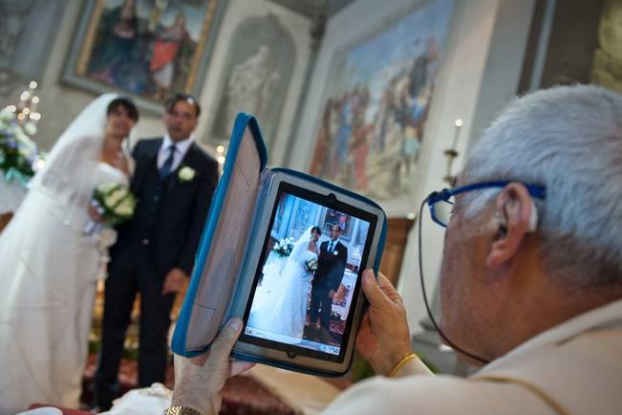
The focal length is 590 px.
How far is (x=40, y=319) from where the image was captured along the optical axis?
11.8 feet

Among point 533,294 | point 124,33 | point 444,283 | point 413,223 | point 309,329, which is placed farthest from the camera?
point 124,33

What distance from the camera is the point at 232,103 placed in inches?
460

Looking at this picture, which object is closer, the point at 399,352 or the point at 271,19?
the point at 399,352

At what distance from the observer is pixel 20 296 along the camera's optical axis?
3584 mm

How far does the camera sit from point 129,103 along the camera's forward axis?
4.05 metres

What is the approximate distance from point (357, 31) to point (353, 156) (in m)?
2.74

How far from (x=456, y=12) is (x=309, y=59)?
4.81 meters

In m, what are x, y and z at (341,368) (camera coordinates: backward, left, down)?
(-1.40, -0.07, 0.38)

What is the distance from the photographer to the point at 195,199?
153 inches

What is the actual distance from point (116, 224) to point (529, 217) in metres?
3.30

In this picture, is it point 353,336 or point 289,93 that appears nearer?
point 353,336

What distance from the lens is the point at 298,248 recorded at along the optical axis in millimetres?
1315

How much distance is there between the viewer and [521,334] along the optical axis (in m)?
0.95

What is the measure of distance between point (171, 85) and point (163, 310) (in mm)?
8228

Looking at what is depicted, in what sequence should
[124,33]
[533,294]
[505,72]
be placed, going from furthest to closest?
[124,33], [505,72], [533,294]

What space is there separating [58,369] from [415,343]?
135 inches

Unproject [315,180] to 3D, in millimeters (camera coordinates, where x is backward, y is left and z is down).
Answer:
(-1328, -11, -60)

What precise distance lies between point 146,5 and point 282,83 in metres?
2.89

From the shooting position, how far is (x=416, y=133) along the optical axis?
7.74 meters

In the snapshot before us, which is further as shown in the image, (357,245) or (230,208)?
(357,245)

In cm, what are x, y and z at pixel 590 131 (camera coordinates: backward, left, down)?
(-92, -43, -12)

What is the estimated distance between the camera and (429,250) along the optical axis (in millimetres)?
6533
